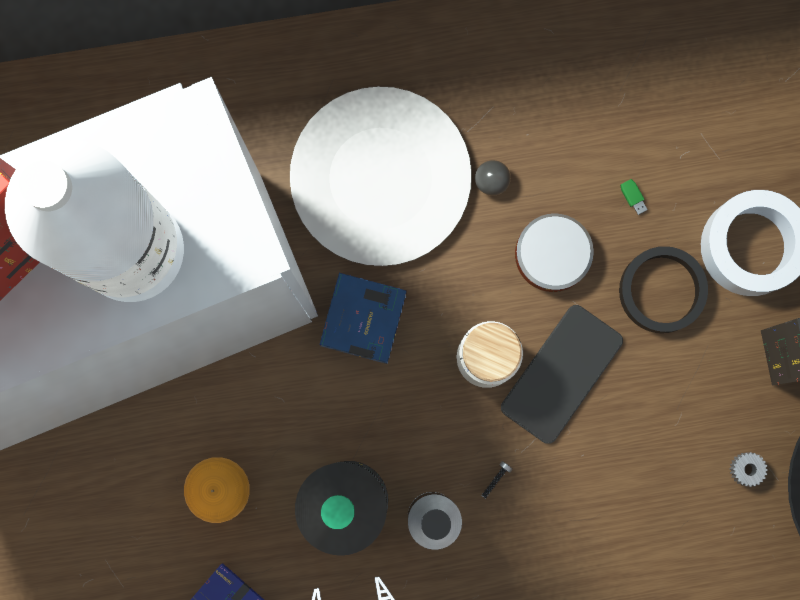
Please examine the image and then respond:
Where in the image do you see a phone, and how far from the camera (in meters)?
[562,374], 1.672 meters

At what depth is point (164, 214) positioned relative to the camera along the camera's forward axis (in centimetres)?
116.1

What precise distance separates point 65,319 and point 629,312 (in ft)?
2.229

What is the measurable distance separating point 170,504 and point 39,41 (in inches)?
20.97

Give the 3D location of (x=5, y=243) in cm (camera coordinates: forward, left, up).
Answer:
(113.4, 29.8, 4.3)

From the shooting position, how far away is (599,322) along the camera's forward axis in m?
1.677

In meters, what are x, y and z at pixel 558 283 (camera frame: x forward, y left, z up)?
(1.655, -0.175, 0.018)

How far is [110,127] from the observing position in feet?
4.123

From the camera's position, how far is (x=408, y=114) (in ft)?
5.566

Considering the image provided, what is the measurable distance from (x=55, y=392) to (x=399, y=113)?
0.538m

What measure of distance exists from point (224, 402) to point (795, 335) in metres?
0.622

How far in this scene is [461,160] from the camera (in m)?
1.686

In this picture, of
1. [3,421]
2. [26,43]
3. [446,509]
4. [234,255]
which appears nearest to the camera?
[234,255]

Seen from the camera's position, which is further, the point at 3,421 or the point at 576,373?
the point at 576,373

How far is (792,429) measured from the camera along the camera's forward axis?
167.4 cm

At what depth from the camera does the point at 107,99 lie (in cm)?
171.0

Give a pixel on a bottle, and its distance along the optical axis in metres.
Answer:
[434,520], 1.498 metres

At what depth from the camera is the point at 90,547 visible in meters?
1.660
